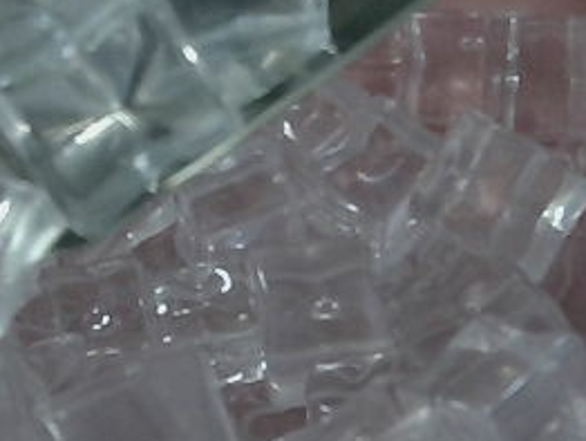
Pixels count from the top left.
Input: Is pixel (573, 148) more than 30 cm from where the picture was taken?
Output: No
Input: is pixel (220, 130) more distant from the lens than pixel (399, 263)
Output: No
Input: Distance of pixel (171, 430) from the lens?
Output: 13.7 cm
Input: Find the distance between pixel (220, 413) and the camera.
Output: 13.9 cm
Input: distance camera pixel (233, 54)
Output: 10.7 cm
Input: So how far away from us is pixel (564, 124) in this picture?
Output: 19.5 cm
